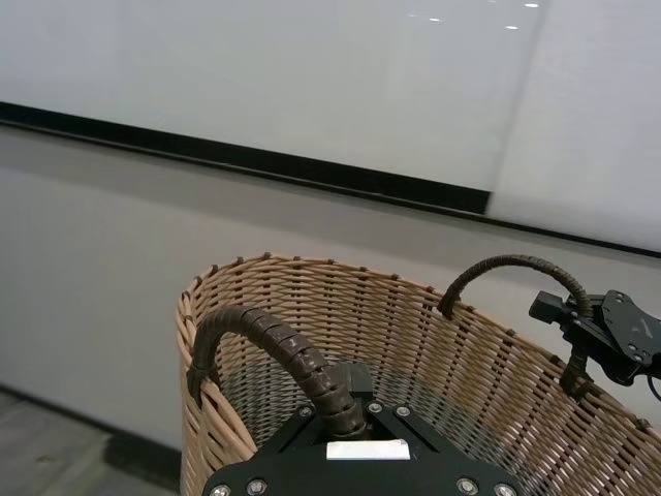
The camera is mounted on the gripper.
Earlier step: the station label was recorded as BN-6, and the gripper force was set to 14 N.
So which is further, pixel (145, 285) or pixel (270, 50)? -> Pixel (145, 285)
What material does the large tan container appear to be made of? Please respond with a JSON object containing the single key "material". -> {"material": "wicker"}
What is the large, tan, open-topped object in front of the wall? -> A basket
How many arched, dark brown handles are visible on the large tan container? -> There are two arched, dark brown handles visible.
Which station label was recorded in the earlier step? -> The station label recorded was BN-6.
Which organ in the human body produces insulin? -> The pancreas
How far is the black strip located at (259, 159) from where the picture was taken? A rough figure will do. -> 33 inches
